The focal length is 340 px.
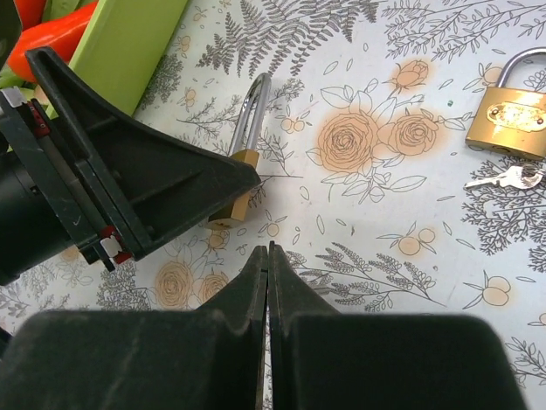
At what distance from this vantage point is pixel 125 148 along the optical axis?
0.546 feet

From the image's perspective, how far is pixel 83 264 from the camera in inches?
12.93

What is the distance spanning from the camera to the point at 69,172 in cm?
15.8

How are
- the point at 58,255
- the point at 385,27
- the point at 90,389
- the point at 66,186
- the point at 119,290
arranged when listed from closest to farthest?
the point at 90,389
the point at 66,186
the point at 385,27
the point at 119,290
the point at 58,255

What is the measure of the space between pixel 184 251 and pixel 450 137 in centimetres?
20.2

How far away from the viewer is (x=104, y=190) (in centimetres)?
14.6

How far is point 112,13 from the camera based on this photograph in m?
0.255

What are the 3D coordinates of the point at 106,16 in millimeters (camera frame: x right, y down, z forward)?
(-124, -140, 252)

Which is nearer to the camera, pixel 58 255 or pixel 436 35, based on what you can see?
pixel 436 35

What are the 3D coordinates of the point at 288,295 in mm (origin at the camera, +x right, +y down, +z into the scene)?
(4, 24, 91)

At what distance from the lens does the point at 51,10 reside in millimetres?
330

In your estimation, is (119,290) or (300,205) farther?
(119,290)

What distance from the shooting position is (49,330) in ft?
0.109

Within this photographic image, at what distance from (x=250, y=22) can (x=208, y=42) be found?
44mm

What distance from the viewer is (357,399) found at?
2.9 cm

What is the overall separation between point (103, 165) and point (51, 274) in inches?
10.62

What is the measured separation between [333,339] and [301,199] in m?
0.201

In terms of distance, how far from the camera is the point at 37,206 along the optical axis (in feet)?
0.512

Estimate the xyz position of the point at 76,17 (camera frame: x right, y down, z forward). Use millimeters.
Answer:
(-170, -161, 294)

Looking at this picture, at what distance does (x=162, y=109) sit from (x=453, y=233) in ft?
0.857

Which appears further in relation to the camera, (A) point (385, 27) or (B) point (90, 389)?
(A) point (385, 27)

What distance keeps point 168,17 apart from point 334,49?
162mm

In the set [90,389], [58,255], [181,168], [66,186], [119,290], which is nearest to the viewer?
[90,389]
